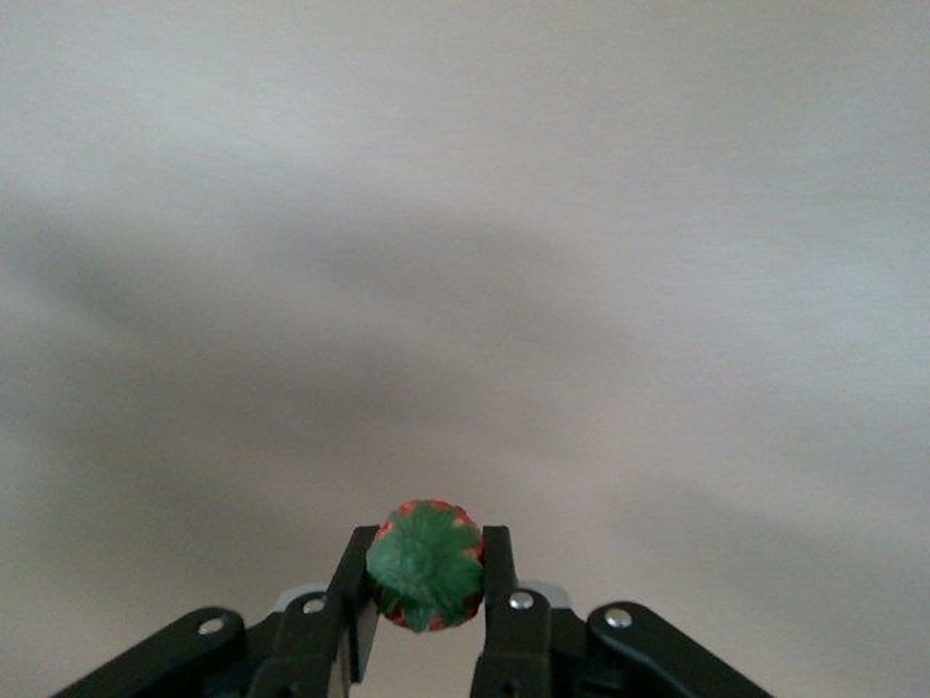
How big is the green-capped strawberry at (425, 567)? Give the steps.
Actual size ~ 3.0 cm
Edge pixels: (425, 500), (425, 630)
Size in the image = 630 - 500 = 130 px
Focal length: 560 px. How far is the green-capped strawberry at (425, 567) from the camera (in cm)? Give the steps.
Depth = focal length * actual size / size in the image = 560 * 3.0 / 130 = 12.9 cm
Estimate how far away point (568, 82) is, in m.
0.255
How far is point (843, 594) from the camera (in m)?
0.262
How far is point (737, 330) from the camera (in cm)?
25.5
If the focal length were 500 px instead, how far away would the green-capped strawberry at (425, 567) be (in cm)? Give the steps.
Depth = focal length * actual size / size in the image = 500 * 3.0 / 130 = 11.5 cm
